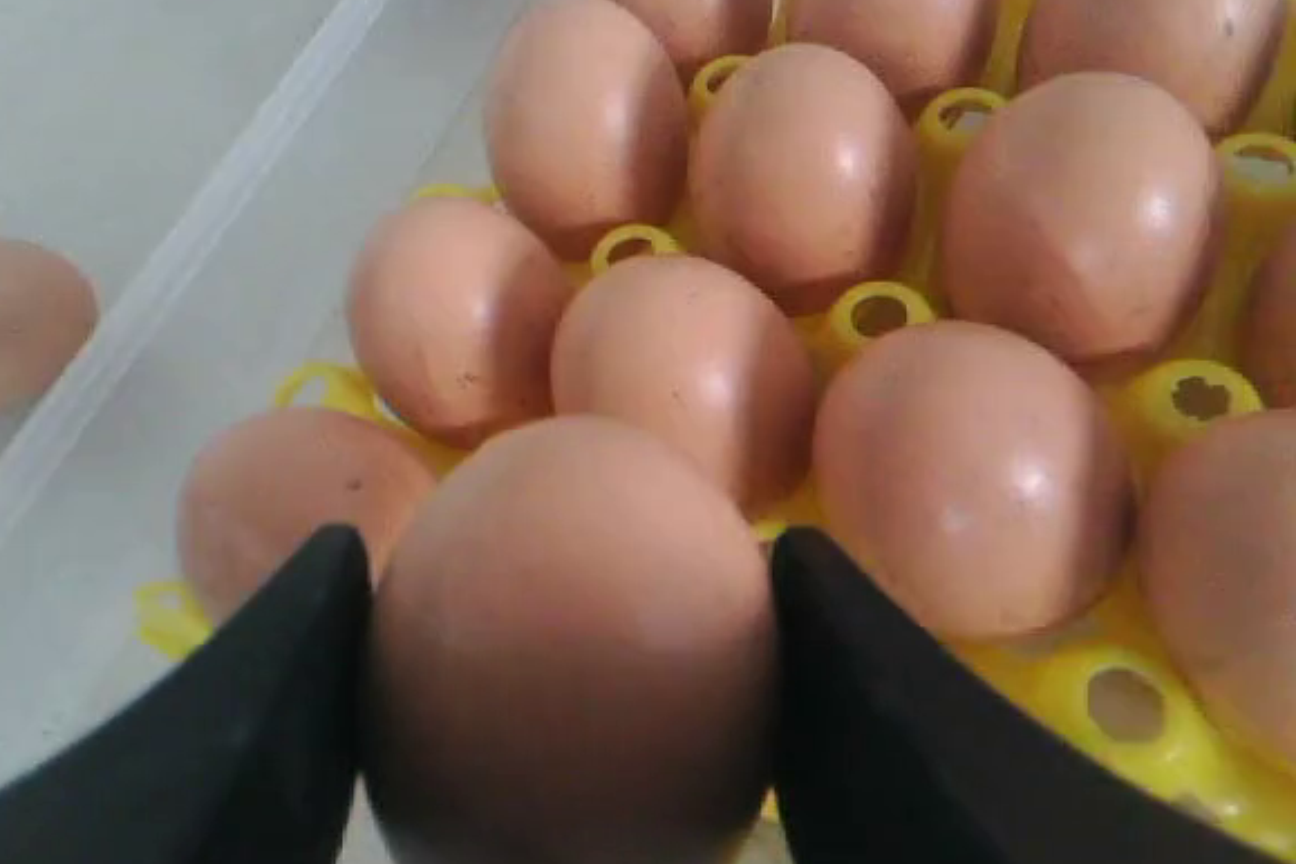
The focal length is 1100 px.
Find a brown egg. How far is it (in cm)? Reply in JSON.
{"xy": [569, 650], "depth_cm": 9.1}
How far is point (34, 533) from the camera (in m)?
0.20
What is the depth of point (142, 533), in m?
0.23
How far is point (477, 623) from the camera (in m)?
0.09
